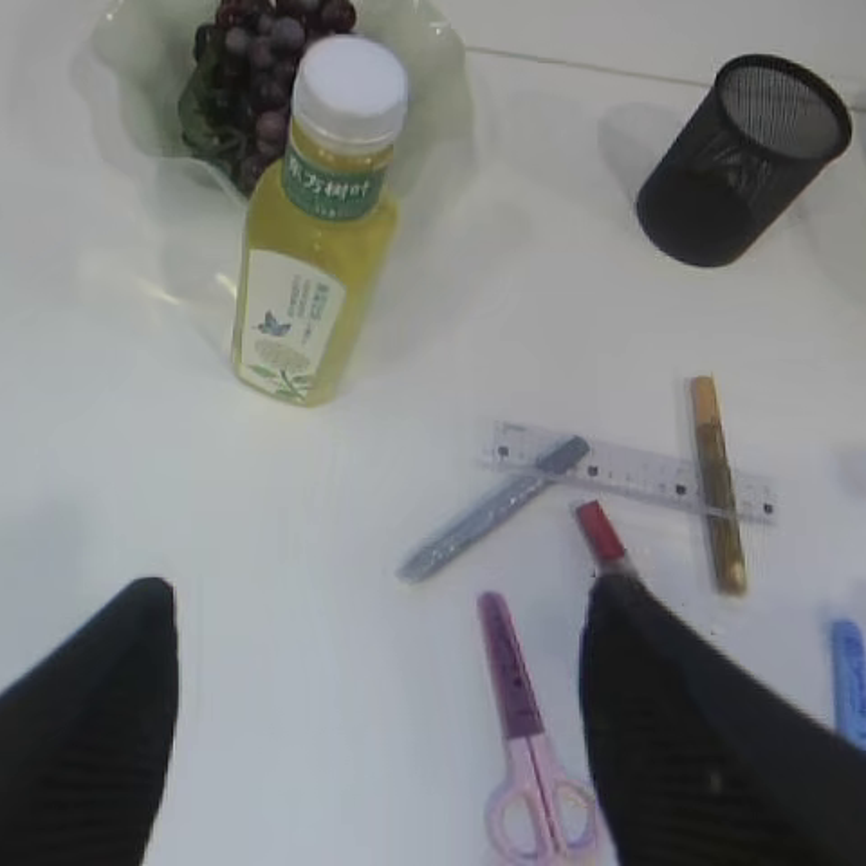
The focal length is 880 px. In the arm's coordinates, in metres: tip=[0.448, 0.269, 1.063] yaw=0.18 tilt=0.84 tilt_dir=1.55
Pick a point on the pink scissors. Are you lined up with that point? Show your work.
Pink scissors: pixel (529, 740)
Going straight down, the gripper lands at: (223, 773)
Offset right in the picture ~ 0.139 m
Offset up in the picture ~ 0.016 m
Picture right, in the arm's axes = (cos(yaw), sin(yaw)) = (cos(0.18), sin(0.18)) = (0.984, 0.179)
Picture up, in the arm's axes = (-sin(yaw), cos(yaw)) = (-0.179, 0.984)
Move = offset right * picture right + offset up * picture up = 0.139 * (0.984, 0.179) + 0.016 * (-0.179, 0.984) = (0.134, 0.041) m
Goal = tip + move = (0.448, 0.269) + (0.134, 0.041) = (0.582, 0.310) m
Distance to move = sqrt(0.134**2 + 0.041**2) = 0.140 m
Lined up (within 0.02 m)? 0.140 >= 0.02, so no
